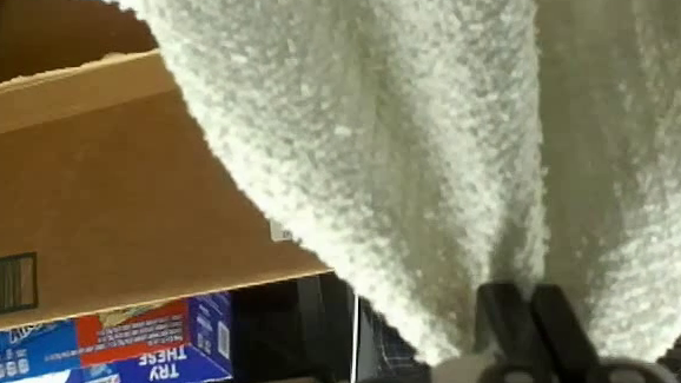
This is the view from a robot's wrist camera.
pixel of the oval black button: no oval black button visible
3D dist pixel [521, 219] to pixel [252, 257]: 38 cm
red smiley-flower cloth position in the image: not visible
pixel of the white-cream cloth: [338, 28]
